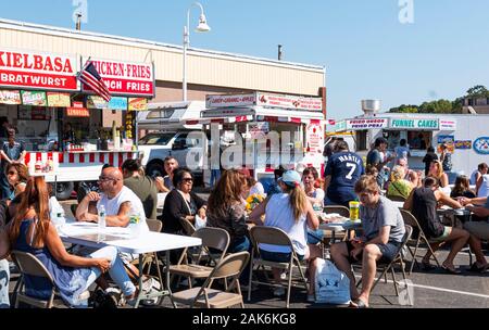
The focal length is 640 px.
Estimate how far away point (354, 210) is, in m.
7.16
